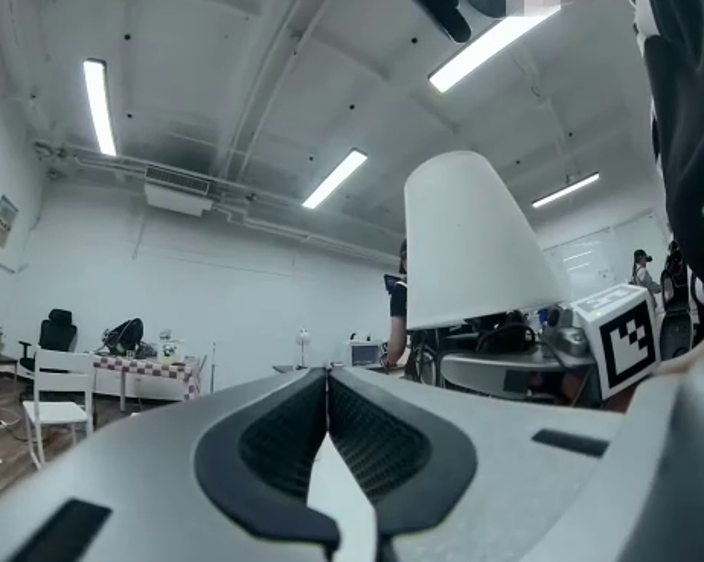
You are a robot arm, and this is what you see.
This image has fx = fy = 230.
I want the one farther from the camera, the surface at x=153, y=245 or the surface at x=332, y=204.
The surface at x=332, y=204
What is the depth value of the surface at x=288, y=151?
About 2.72 meters
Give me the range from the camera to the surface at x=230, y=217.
About 2.86 meters
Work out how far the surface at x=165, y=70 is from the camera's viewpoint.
About 1.21 meters
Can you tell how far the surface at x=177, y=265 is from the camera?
About 2.68 meters
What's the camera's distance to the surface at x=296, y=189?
About 3.56 meters
